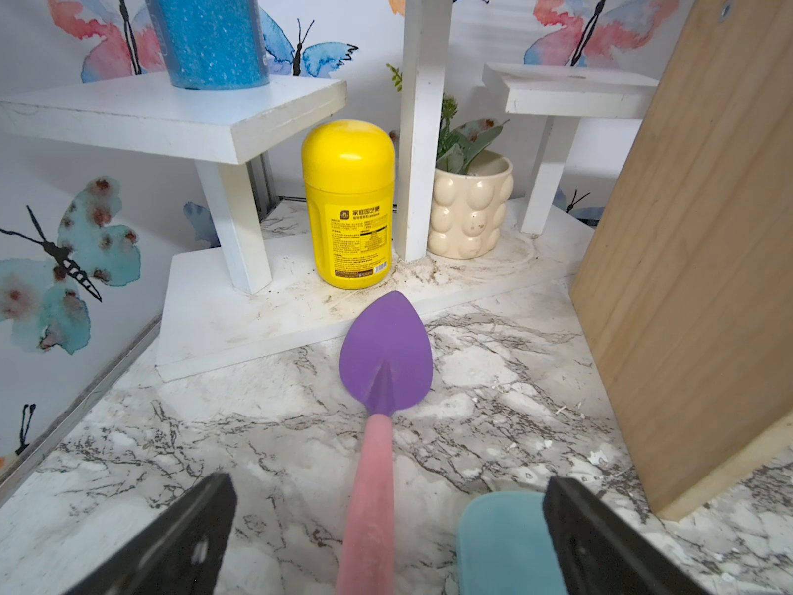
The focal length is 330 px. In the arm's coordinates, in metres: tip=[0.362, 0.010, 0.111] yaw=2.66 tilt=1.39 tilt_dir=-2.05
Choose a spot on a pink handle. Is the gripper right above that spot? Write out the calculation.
Pink handle: pixel (366, 568)
Spot straight below the gripper: (384, 580)
Offset right in the image ≈ -0.007 m
Offset up in the image ≈ 0.003 m
Image right, in the arm's axes = (cos(yaw), sin(yaw)) = (cos(2.66), sin(2.66)) = (-0.886, 0.463)
Image up, in the arm's axes = (-sin(yaw), cos(yaw)) = (-0.463, -0.886)
Move = offset right × image right + offset up × image up = -0.007 × (-0.886, 0.463) + 0.003 × (-0.463, -0.886) = (0.005, -0.006) m
New position = tip + move = (0.362, 0.010) + (0.005, -0.006) = (0.367, 0.004) m
Length of the move = √(0.005² + (-0.006)²) = 0.008 m
Lined up (within 0.02 m)? 0.008 < 0.02, so yes
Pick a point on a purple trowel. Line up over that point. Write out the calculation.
Purple trowel: pixel (385, 362)
Spot straight below the gripper: (384, 580)
Offset right in the image ≈ 0.001 m
Offset up in the image ≈ 0.128 m
Image right, in the arm's axes = (cos(yaw), sin(yaw)) = (cos(2.66), sin(2.66)) = (-0.886, 0.463)
Image up, in the arm's axes = (-sin(yaw), cos(yaw)) = (-0.463, -0.886)
Move = offset right × image right + offset up × image up = 0.001 × (-0.886, 0.463) + 0.128 × (-0.463, -0.886) = (-0.060, -0.113) m
New position = tip + move = (0.362, 0.010) + (-0.060, -0.113) = (0.302, -0.103) m
Length of the move = √((-0.060)² + (-0.113)²) = 0.128 m
Lined up before the move (within 0.02 m)? 0.128 ≥ 0.02, so no
